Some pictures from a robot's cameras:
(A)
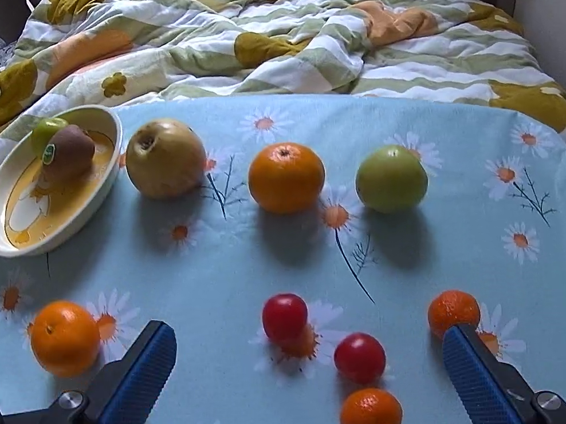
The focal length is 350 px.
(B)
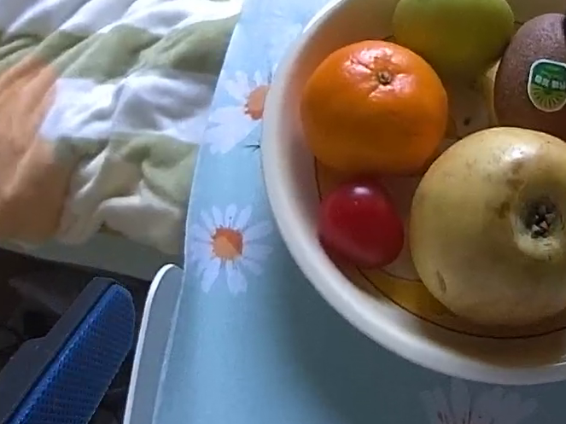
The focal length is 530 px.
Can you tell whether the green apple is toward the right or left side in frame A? right
